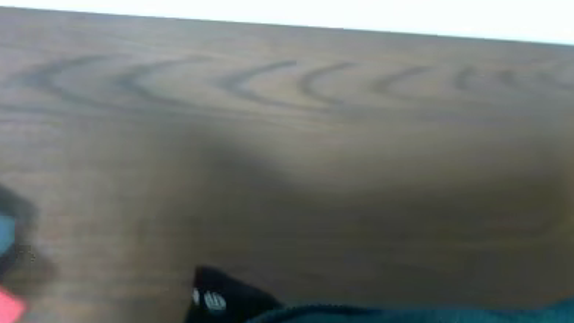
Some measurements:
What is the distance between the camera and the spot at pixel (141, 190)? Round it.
50 cm
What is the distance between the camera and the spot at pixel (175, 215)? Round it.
50 cm
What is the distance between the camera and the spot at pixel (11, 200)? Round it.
47 cm
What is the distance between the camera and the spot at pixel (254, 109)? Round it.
58 cm
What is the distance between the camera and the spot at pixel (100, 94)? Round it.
55 cm
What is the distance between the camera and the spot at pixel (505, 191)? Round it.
61 cm
